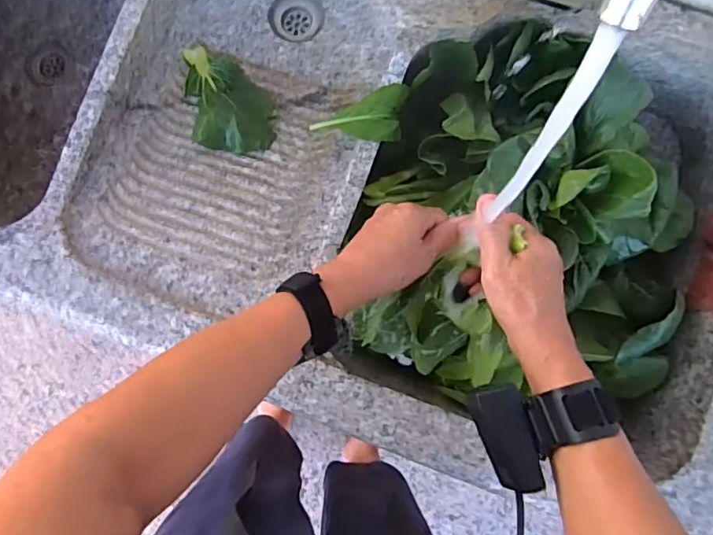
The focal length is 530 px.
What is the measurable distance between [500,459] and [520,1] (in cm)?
46.1

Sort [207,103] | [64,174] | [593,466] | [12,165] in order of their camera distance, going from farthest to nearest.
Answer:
[12,165], [207,103], [64,174], [593,466]

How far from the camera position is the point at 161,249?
559mm

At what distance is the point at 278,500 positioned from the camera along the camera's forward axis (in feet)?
1.83

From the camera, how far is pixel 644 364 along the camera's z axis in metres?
0.63

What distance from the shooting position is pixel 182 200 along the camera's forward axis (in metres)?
0.57

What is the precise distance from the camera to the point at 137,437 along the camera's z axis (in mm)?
290

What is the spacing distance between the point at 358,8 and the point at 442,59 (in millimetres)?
126

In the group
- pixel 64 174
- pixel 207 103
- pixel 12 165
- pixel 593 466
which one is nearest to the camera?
pixel 593 466

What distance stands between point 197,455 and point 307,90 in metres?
0.45

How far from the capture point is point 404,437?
55.5 centimetres

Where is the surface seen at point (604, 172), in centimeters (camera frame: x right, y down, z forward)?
(24.5, -9.8, 55.6)

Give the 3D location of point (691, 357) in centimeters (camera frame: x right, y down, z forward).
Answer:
(34.7, 9.0, 61.3)

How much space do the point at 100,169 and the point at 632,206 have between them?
55.6cm

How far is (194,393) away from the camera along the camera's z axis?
0.32m

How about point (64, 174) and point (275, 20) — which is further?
point (275, 20)

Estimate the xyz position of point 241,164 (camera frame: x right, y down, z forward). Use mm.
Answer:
(-133, -120, 596)

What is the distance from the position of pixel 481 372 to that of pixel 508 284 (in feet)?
0.29

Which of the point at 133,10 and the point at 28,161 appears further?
the point at 28,161

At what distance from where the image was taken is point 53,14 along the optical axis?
72.4cm

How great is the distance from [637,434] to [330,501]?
417 mm

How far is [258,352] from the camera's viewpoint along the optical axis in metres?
0.37

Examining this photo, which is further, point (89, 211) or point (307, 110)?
point (307, 110)
